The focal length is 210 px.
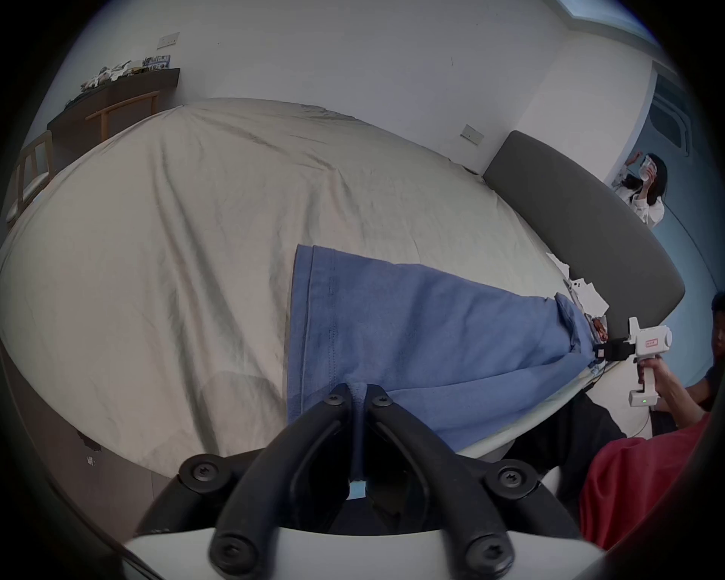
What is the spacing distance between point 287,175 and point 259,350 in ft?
0.855

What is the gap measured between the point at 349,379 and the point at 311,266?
0.097 meters

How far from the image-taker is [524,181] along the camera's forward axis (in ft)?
3.190

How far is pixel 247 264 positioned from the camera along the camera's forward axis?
0.160 m

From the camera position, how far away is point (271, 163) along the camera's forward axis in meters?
0.287

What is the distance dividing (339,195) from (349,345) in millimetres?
225

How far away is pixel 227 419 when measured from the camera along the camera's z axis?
0.308 feet

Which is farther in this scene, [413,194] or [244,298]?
[413,194]

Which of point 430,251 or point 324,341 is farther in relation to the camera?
point 430,251

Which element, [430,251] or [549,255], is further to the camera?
[549,255]

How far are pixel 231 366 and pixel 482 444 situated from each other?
0.189 metres

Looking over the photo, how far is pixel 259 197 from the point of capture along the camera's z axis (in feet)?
0.723

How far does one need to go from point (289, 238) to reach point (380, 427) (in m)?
0.180

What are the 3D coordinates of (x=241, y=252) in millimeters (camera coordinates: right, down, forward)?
(-105, -34, 165)

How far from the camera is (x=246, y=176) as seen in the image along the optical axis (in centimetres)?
24.1

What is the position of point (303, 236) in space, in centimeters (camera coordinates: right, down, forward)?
(-5.9, -5.4, 20.4)

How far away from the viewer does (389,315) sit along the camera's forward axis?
16.6 centimetres

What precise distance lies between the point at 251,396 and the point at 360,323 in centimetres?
9.0

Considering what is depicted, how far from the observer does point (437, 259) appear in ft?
0.902

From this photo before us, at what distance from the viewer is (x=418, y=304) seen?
181 millimetres

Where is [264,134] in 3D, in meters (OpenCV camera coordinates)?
(-0.230, -0.366, 0.381)

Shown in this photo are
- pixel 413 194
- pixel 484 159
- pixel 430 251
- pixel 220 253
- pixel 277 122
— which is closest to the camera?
pixel 220 253

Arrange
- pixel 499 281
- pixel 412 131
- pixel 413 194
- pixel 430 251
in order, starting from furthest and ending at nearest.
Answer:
pixel 412 131 → pixel 413 194 → pixel 499 281 → pixel 430 251
